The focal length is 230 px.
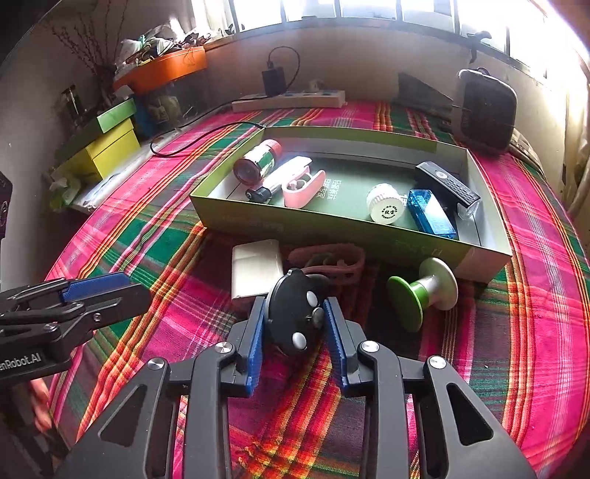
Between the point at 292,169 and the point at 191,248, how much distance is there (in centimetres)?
12.1

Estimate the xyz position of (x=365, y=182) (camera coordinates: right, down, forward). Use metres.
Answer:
(0.069, -0.062, 0.204)

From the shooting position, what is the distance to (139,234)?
0.21 meters

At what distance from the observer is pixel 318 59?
402 mm

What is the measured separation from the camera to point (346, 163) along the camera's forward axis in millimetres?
230

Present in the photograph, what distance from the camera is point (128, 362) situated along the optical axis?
0.383 feet

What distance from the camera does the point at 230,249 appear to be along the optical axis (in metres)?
0.17

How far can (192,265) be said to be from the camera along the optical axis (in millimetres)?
168

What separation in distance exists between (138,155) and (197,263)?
427 millimetres

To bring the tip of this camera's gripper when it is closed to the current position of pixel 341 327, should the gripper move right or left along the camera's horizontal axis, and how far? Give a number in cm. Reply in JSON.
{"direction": "right", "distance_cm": 1.9}

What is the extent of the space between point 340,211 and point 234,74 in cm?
58.1

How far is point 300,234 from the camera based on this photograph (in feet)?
0.50

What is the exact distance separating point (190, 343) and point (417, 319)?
0.441ft

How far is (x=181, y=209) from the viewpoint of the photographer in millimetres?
219

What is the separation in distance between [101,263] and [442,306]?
313 mm

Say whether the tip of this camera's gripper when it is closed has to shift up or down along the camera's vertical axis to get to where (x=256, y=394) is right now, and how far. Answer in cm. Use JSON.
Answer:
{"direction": "down", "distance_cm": 4.3}

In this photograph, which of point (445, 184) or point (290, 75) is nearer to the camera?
point (445, 184)

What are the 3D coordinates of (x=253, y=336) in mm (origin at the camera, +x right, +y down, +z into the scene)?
(-16, 36, 86)

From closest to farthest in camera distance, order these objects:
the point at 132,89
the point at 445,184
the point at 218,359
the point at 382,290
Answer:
the point at 218,359 → the point at 382,290 → the point at 445,184 → the point at 132,89

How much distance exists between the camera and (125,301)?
9.6 cm

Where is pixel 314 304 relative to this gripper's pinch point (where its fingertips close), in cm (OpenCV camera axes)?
(1.0, -0.7, -1.4)

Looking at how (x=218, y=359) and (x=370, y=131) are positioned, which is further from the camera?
(x=370, y=131)

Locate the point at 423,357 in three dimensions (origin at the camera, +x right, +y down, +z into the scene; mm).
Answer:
(74, 63, 103)

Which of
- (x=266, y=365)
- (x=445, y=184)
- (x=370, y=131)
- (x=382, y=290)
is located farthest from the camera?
(x=370, y=131)

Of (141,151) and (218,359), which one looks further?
(141,151)

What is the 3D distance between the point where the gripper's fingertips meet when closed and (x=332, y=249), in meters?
0.04
